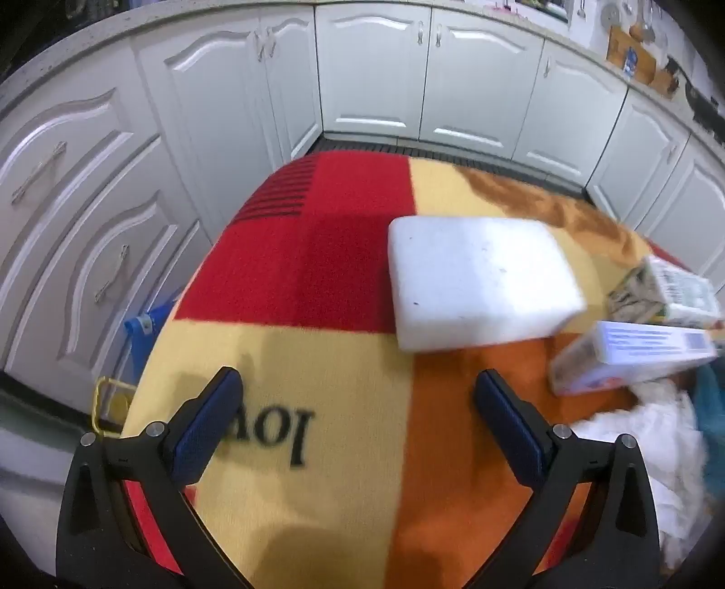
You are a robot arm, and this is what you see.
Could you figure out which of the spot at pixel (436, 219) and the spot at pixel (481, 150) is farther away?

It would be the spot at pixel (481, 150).

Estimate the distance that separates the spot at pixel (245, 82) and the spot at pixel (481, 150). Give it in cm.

approx 105.5 cm

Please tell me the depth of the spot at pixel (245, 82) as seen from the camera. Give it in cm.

51.4 cm or so.

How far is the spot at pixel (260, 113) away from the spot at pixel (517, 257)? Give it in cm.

I'd say 82.5 cm.

